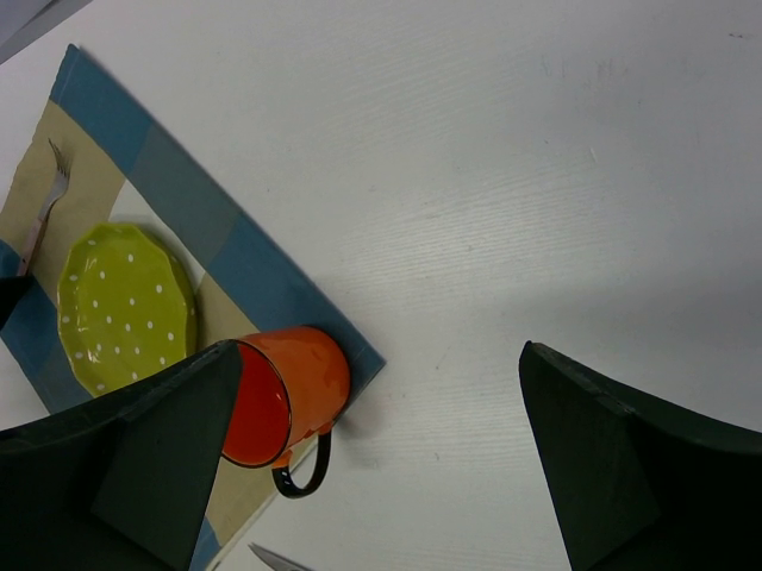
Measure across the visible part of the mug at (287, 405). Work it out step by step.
True size ≈ 11.3 cm
Edges: (277, 487), (298, 327)
Apparent size = √((298 − 277)² + (487 − 327)²) = 161 px
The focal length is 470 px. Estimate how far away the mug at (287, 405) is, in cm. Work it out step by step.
Depth = focal length × true size ÷ apparent size = 470 × 11.3 ÷ 161 = 33.0 cm
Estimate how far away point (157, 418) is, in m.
0.095
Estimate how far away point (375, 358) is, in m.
0.362
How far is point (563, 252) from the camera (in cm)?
30.0
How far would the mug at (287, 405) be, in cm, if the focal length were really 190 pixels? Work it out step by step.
Depth = focal length × true size ÷ apparent size = 190 × 11.3 ÷ 161 = 13.3 cm
